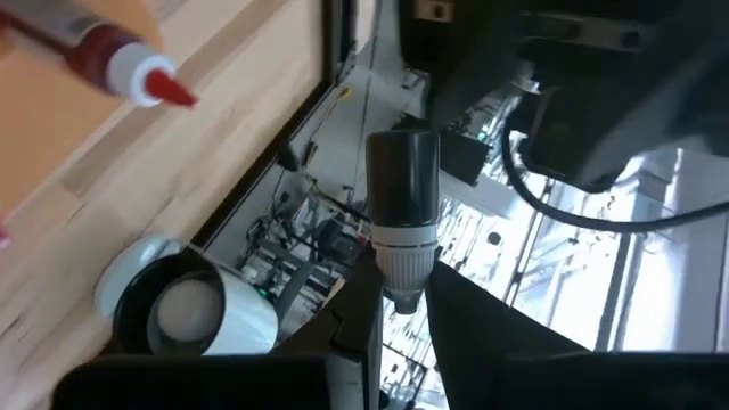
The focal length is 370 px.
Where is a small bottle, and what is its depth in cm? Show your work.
Pixel: (109, 57)
Endpoints: (83, 78), (113, 24)
Apparent size = sqrt((113 - 83)**2 + (78 - 24)**2) = 62 px
Physical size ~ 3.0 cm
Distance from the camera = focal length * physical size / apparent size = 370 * 3.0 / 62 = 17.9 cm
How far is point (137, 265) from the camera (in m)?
0.395
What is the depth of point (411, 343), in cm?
342.6
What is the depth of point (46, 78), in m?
0.230
